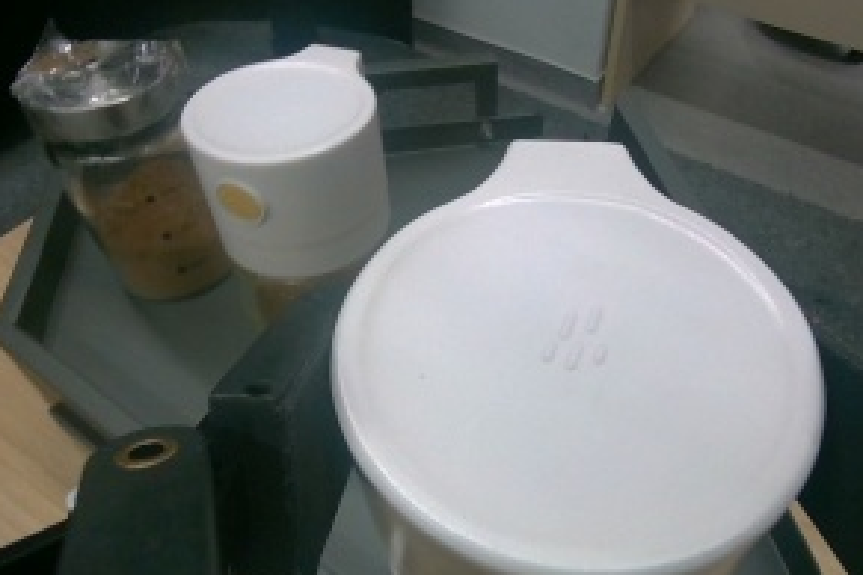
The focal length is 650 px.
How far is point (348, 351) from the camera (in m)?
0.079
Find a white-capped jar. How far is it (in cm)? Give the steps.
Pixel: (582, 398)
Edges: (333, 386), (822, 386)
Size in the image = 822 − 333 = 489 px
True size ≈ 5.8 cm
Depth = focal length × true size / size in the image = 650 × 5.8 / 489 = 7.7 cm
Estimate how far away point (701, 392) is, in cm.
7.6
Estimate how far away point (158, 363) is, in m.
0.286
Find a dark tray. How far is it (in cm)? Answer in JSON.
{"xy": [34, 291], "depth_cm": 29.1}
